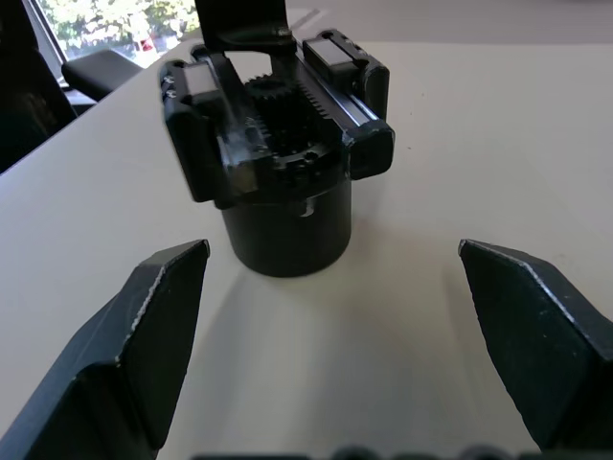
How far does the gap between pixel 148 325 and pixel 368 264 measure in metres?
0.089

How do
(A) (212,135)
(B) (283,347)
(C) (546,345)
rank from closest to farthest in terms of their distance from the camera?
1. (C) (546,345)
2. (A) (212,135)
3. (B) (283,347)

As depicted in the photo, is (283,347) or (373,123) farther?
(283,347)

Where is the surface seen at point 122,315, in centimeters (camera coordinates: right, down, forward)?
(-3.1, 1.5, 6.4)

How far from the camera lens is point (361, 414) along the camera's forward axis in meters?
0.099

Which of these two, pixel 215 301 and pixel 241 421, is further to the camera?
pixel 215 301

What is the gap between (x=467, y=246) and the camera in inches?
3.80

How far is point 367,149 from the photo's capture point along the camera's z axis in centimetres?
8.3

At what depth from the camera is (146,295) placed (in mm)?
68

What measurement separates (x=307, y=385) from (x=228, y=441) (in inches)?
0.99

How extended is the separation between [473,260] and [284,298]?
0.064 m

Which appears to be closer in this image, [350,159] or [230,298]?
[350,159]

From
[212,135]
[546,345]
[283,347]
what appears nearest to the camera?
[546,345]

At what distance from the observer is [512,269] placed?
3.06 inches

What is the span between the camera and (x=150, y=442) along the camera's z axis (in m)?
0.068

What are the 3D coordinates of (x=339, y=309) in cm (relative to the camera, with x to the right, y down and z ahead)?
(1.1, 2.6, 12.5)

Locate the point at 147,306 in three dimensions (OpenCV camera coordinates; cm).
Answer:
(-2.8, 1.3, 6.6)

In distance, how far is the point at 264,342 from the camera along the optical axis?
11.9 cm

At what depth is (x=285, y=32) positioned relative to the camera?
12.0 cm

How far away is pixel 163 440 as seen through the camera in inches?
2.79

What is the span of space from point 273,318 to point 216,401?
3.1 cm

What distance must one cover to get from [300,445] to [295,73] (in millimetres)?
101

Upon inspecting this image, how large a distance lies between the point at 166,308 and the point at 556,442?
0.244 ft
